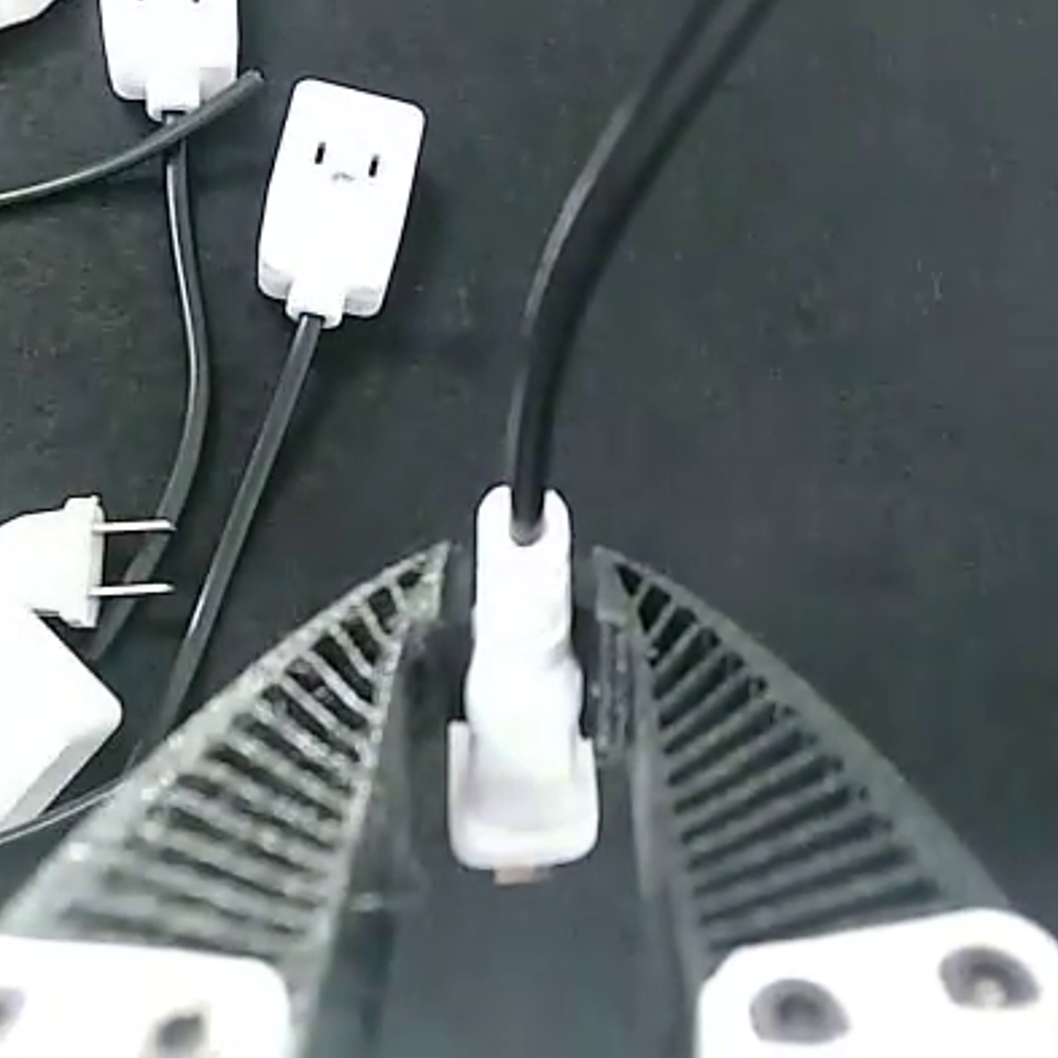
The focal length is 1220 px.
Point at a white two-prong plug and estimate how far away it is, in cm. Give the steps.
Position in the image: (520, 771)
Edge pixels: (523, 545), (523, 876)
Span in the image = 876 - 545 = 331 px
True span ≈ 3.7 cm
Depth = focal length * true span / span in the image = 1220 * 3.7 / 331 = 13.6 cm
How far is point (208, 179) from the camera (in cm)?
28.3
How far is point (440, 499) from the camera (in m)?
0.265
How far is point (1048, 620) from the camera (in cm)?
28.4
